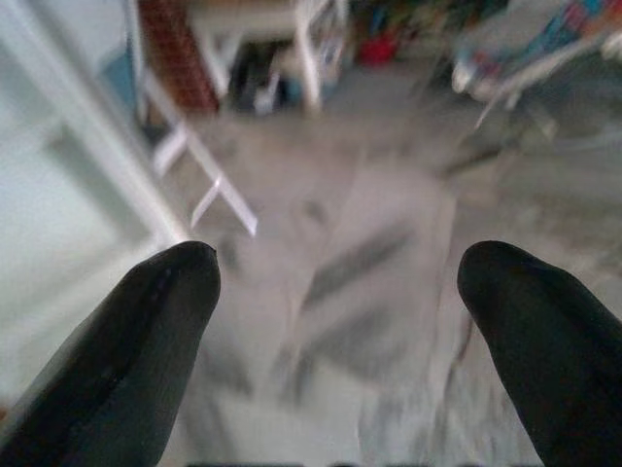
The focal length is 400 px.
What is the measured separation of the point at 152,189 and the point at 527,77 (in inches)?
37.79

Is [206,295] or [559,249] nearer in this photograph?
[206,295]

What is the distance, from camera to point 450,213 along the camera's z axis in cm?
104.9

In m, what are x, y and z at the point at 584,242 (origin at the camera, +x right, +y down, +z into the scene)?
(0.621, 0.015, 0.913)

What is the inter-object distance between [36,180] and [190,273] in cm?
58.9

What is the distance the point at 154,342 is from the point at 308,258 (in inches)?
38.74

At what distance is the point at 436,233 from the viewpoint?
101.4 centimetres

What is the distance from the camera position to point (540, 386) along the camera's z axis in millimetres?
74

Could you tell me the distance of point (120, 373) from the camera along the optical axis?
0.058m

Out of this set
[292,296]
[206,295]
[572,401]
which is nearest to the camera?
[572,401]

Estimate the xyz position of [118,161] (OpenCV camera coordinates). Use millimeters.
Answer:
(-273, -101, 533)

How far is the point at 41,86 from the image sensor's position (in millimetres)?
440

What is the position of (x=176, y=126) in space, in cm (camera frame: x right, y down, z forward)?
(-32.3, -25.0, 89.5)

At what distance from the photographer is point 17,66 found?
1.396 feet

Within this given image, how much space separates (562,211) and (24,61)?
3.592 feet

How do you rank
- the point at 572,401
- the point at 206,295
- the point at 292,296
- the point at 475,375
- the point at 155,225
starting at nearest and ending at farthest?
the point at 572,401
the point at 206,295
the point at 155,225
the point at 475,375
the point at 292,296

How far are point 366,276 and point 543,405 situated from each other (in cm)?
90.7

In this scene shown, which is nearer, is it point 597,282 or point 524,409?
point 524,409

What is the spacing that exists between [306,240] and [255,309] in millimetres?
240

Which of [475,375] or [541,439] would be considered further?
[475,375]

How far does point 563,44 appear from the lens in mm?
1168

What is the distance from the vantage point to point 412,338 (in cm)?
85.9

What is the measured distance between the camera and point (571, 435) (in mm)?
67
